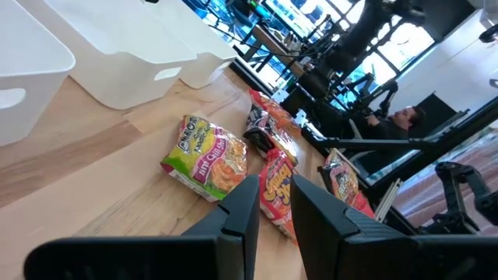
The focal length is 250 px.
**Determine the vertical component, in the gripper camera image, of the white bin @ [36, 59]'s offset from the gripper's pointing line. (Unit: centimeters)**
Up 5.0 centimetres

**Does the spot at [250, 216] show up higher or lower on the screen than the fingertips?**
Lower

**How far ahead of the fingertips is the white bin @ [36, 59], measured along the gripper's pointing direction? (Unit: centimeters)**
Around 11.6 centimetres

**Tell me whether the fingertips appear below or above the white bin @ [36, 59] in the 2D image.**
Below

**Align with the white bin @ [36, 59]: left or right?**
Left

